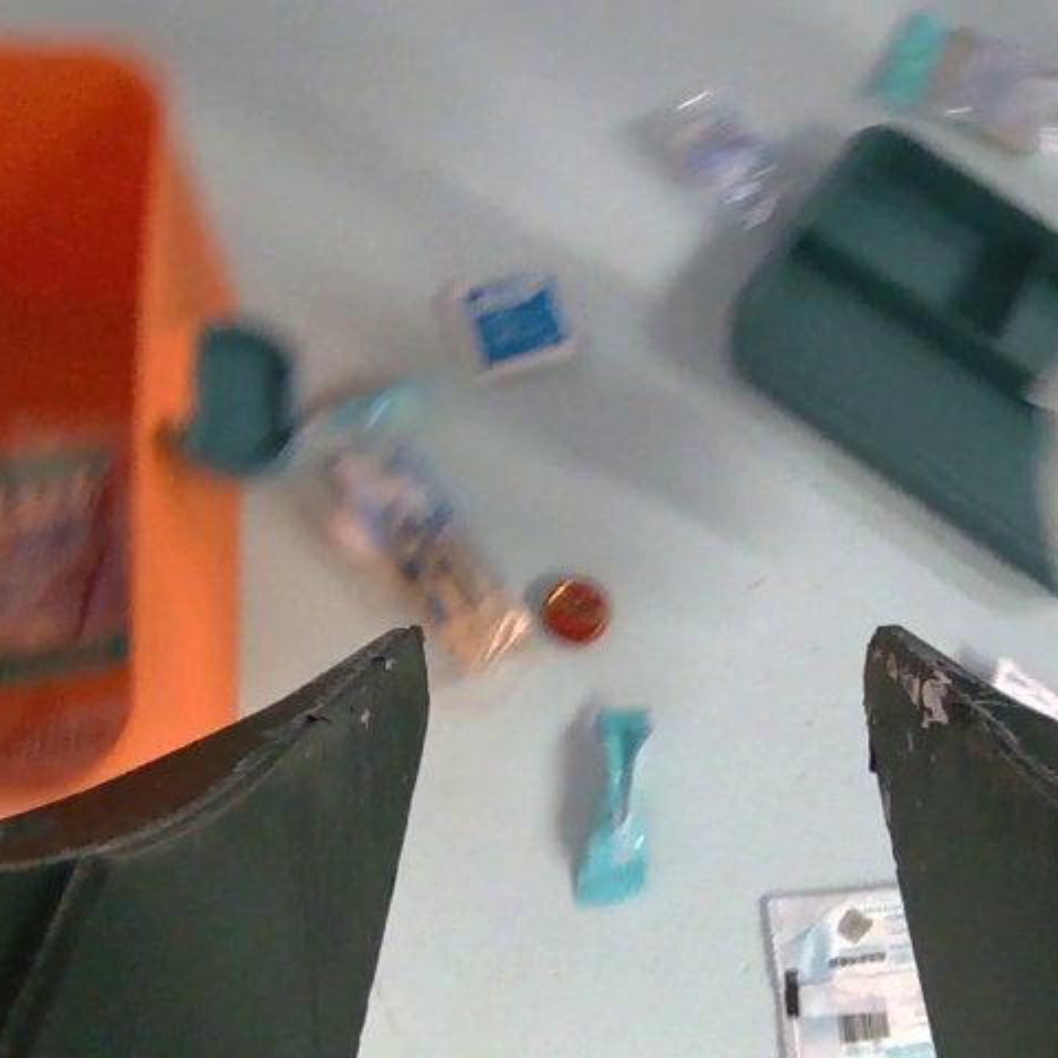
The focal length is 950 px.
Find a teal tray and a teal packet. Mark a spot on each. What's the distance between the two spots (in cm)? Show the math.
Teal tray: at (909, 307), depth ≈ 43.6 cm
Teal packet: at (609, 876), depth ≈ 34.2 cm
Offset across the image ≈ 26.4 cm
Depth offset = 43.6 − 34.2 = 9.4 cm
Straight-line distance = √(offset across the image² + depth offset²) = √(26.4² + 9.4²) = 28.0 cm
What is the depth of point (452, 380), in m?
0.398
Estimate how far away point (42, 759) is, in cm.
32.0
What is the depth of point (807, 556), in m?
0.403
